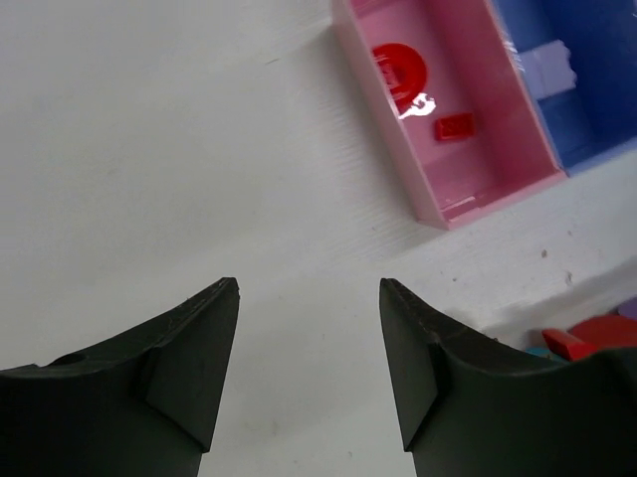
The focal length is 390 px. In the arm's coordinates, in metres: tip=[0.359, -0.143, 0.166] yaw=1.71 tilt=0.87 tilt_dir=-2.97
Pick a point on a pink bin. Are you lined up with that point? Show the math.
Pink bin: at (468, 169)
Where the gripper would land if it went straight down: (322, 260)
Error right in the picture ~ 0.109 m
Error up in the picture ~ 0.067 m
Picture right, in the arm's axes = (cos(yaw), sin(yaw)) = (cos(1.71), sin(1.71)) = (-0.139, 0.990)
Picture up, in the arm's axes = (-sin(yaw), cos(yaw)) = (-0.990, -0.139)
Move = error right * picture right + error up * picture up = 0.109 * (-0.139, 0.990) + 0.067 * (-0.990, -0.139) = (-0.081, 0.099) m
Target = tip + move = (0.359, -0.143) + (-0.081, 0.099) = (0.278, -0.044) m
Length of the move = sqrt((-0.081)**2 + 0.099**2) = 0.128 m
Lined up (within 0.02 m)? 0.128 >= 0.02, so no
